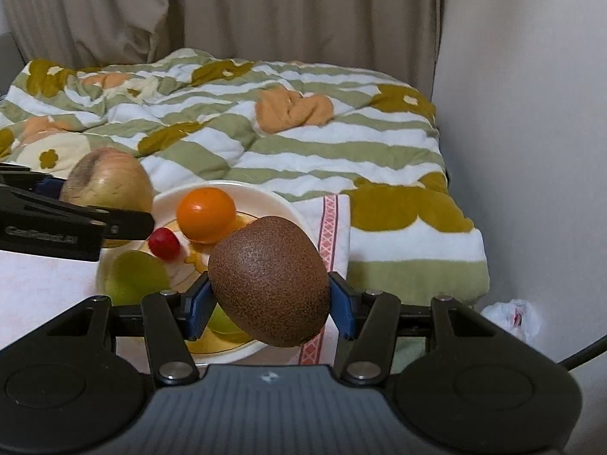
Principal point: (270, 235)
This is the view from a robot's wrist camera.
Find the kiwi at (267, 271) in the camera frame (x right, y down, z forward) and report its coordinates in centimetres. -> 0.0, 2.5, 11.6
